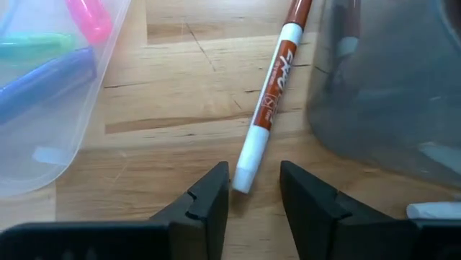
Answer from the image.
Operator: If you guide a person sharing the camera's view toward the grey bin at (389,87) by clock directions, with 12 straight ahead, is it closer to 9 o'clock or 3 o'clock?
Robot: 3 o'clock.
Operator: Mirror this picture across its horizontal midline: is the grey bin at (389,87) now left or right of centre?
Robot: Right.
